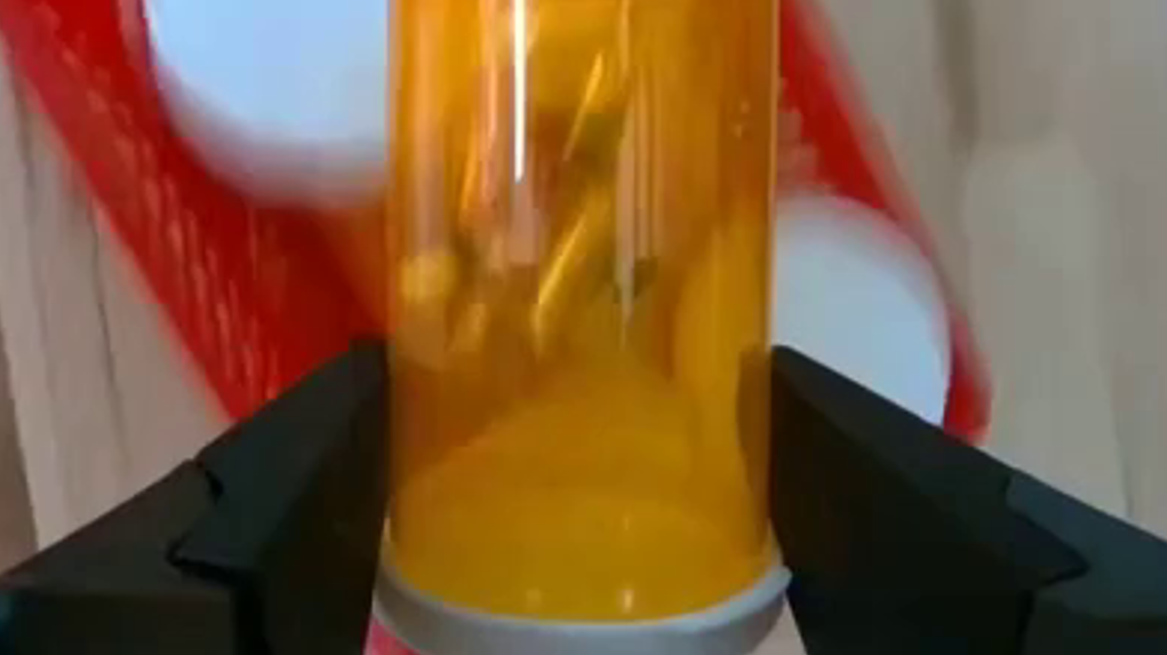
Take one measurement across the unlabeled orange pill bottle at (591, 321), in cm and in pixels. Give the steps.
True span ≈ 3.7 cm
Opposite edges: (388, 321), (769, 321)
Apparent span = 769 − 388 = 381 px
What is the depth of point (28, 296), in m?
0.177
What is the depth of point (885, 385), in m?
0.155
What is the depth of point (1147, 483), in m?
0.268
